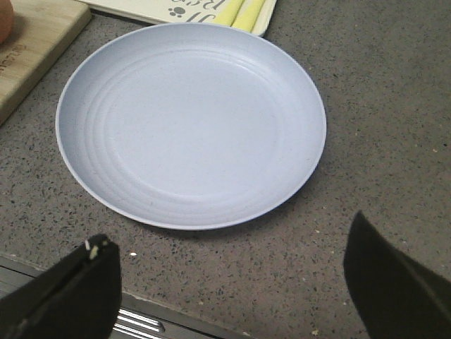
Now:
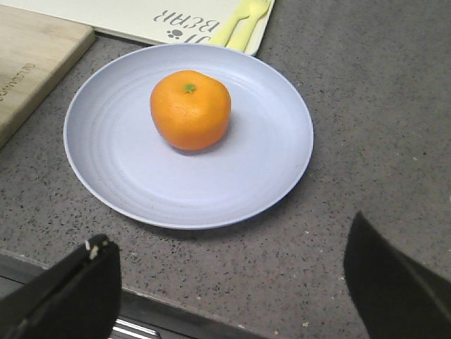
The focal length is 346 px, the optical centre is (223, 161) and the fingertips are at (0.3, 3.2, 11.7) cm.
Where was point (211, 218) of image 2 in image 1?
[215, 217]
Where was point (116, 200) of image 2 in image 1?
[113, 196]
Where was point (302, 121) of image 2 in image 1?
[314, 110]
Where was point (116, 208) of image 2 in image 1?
[112, 206]
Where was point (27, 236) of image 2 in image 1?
[18, 234]
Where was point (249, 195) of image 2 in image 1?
[256, 191]
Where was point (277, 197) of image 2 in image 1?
[287, 194]
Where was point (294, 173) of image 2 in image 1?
[305, 167]
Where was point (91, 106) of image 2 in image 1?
[86, 92]
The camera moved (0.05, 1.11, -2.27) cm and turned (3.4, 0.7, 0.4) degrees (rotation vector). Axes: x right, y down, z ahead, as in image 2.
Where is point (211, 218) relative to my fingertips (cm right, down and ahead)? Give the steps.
In image 1: (215, 217)
Lens distortion: small
With the camera's turn undone = (215, 217) rotated by (-3.4, -0.7, -0.4) degrees = (211, 238)
Disparity in y = 238 − 218 = 20 px
Pixels from centre = 238 − 161 = 77 px
Depth = (focal length × move down − pixels from centre × move ahead) / disparity = (346 × 1.11 − 77 × (-2.27)) / 20 = (384.06 − (-174.79)) / 20 = 558.85 / 20 = 27.9 cm
Right of the camera = (x − centre x) × depth / focal length = (211 − 223) × 27.9 / 346 = -1.0 cm
Down from the camera = (y − centre y) × depth / focal length = (218 − 161) × 27.9 / 346 = 4.6 cm
Offset = (right, down, depth) − fingertips = (-1.0, 4.6, 27.9) − (0.3, 3.2, 11.7) = (-1.3, 1.4, 16.2) cm
Would the fingertips close on that exact spot? no
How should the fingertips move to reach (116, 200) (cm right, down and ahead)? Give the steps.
In image 1: (113, 196)
Lens distortion: small
With the camera's turn undone = (113, 196) rotated by (-3.4, -0.7, -0.4) degrees = (108, 218)
Disparity in y = 218 − 200 = 18 px
Pixels from centre = 218 − 161 = 57 px
Depth = (focal length × move down − pixels from centre × move ahead) / disparity = (346 × 1.11 − 57 × (-2.27)) / 18 = (384.06 − (-129.39)) / 18 = 513.45 / 18 = 28.5 cm
Right of the camera = (x − centre x) × depth / focal length = (116 − 223) × 28.5 / 346 = -8.8 cm
Down from the camera = (y − centre y) × depth / focal length = (200 − 161) × 28.5 / 346 = 3.2 cm
Offset = (right, down, depth) − fingertips = (-8.8, 3.2, 28.5) − (0.3, 3.2, 11.7) = (-9.1, 0.0, 16.8) cm
Would the fingertips close on that exact spot? no
